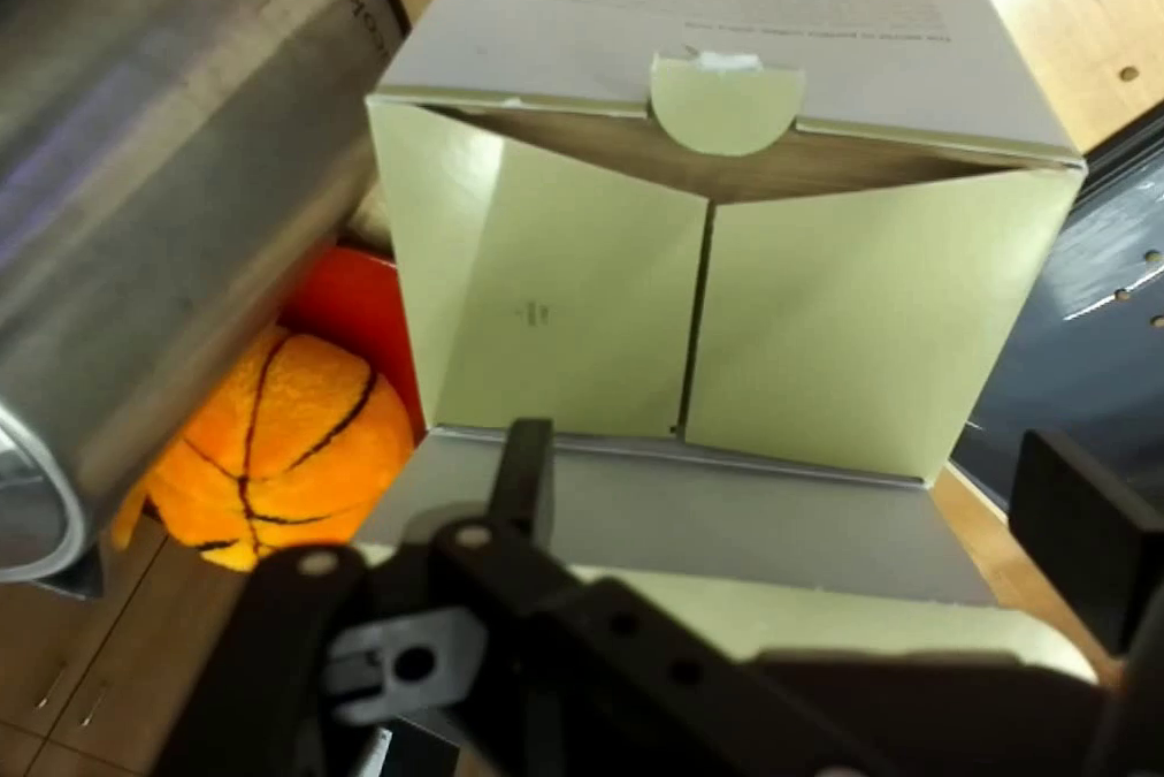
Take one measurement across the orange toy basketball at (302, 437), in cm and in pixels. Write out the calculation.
True size ≈ 12.8 cm
Edges: (207, 558), (364, 361)
Size in pixels = sqrt((364 - 207)^2 + (558 - 361)^2) = 252 px
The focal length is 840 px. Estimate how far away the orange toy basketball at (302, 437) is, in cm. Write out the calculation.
Depth = focal length * true size / size in pixels = 840 * 12.8 / 252 = 42.7 cm
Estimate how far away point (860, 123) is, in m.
0.17
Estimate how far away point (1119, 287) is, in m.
0.38
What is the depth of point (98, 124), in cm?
22.9
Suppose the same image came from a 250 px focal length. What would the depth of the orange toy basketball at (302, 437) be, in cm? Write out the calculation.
Depth = focal length * true size / size in pixels = 250 * 12.8 / 252 = 12.7 cm
